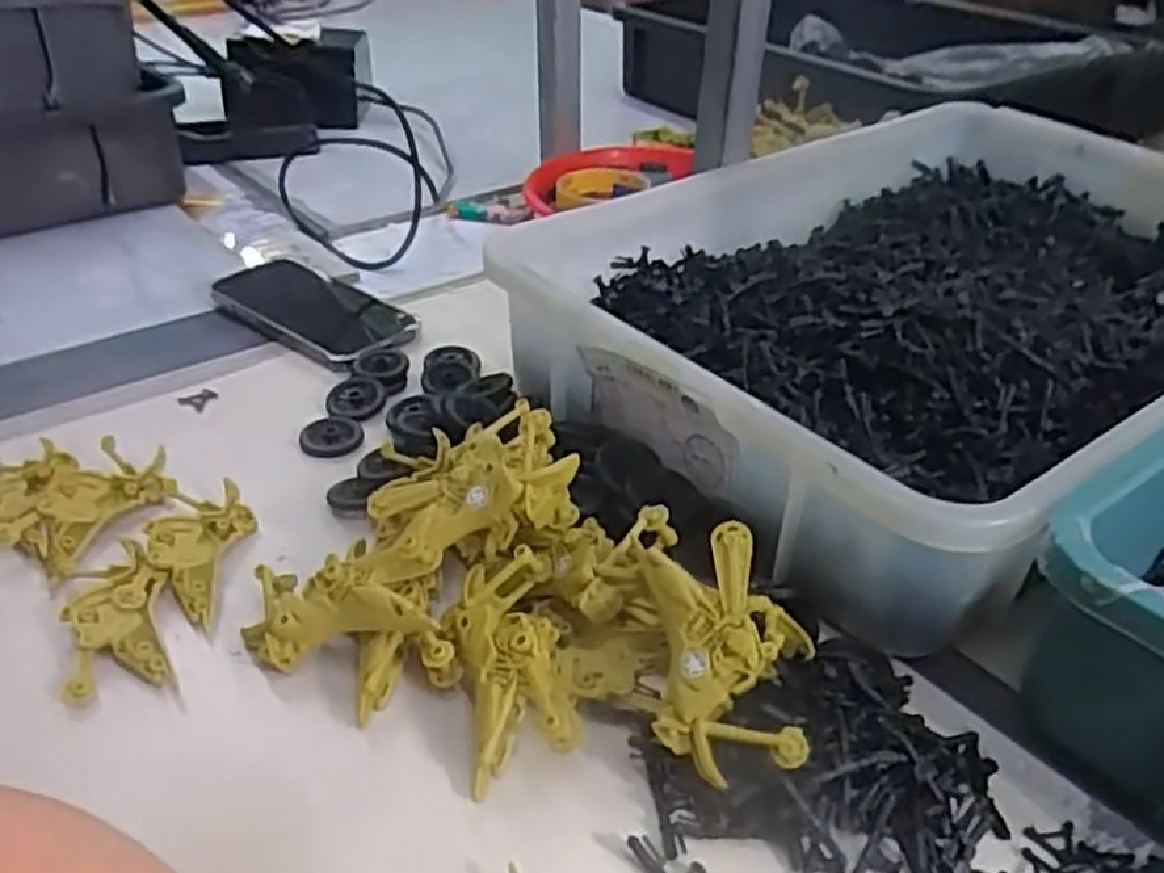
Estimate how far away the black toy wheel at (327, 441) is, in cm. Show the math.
Endpoints: (298, 438), (364, 438)
Actual span: about 4.0 cm
Apparent span = 364 - 298 = 66 px
Focal length: about 930 px
Depth = focal length * actual span / apparent span = 930 * 4.0 / 66 = 56.4 cm
